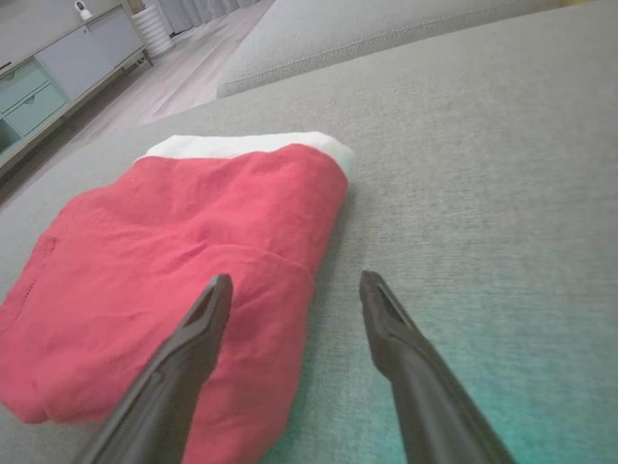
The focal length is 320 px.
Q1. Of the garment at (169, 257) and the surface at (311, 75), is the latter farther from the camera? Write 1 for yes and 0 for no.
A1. 1

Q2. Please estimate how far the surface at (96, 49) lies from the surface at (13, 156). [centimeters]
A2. approx. 105 centimeters

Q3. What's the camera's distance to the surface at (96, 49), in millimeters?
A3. approx. 2280 millimeters

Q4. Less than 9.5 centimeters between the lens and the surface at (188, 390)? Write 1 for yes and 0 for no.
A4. 1

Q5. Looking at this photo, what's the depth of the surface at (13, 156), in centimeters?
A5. approx. 175 centimeters

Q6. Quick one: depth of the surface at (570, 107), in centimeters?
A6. approx. 17 centimeters

